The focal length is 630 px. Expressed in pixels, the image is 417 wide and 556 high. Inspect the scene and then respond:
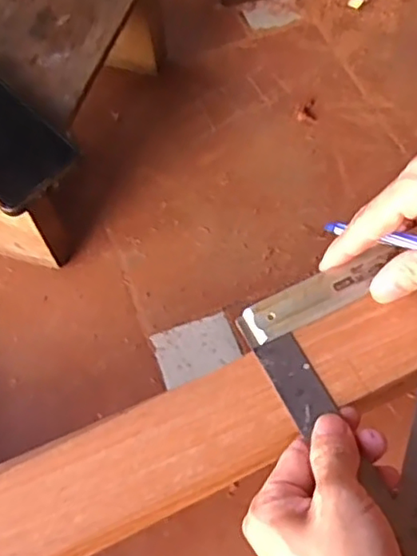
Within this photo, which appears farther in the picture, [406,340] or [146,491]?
[406,340]

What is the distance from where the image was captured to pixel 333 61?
0.712 m

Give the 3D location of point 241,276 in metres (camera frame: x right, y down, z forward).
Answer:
(0.030, -0.001, 0.587)

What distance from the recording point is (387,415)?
446 millimetres

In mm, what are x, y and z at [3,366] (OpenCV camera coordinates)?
(-184, 79, 559)

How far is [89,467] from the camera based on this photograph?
13.86 inches

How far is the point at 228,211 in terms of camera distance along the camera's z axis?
0.621 metres

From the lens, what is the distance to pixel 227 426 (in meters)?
0.360

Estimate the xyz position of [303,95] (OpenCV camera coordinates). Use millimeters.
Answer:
(101, -193, 692)

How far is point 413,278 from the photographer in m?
0.373

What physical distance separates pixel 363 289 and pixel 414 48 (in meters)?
0.434

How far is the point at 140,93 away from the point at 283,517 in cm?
52.6

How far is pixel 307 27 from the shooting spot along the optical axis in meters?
0.738

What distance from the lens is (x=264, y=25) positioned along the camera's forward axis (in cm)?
74.4

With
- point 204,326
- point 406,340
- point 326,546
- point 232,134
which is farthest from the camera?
point 232,134

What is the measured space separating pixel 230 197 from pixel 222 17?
0.253m

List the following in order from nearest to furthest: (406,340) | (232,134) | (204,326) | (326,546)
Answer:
(326,546)
(406,340)
(204,326)
(232,134)

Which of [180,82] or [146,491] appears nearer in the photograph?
[146,491]

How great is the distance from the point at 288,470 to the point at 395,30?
0.569m

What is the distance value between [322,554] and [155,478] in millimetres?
107

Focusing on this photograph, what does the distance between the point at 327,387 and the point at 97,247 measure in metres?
0.317

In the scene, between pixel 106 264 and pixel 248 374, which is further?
pixel 106 264

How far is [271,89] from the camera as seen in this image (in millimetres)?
699
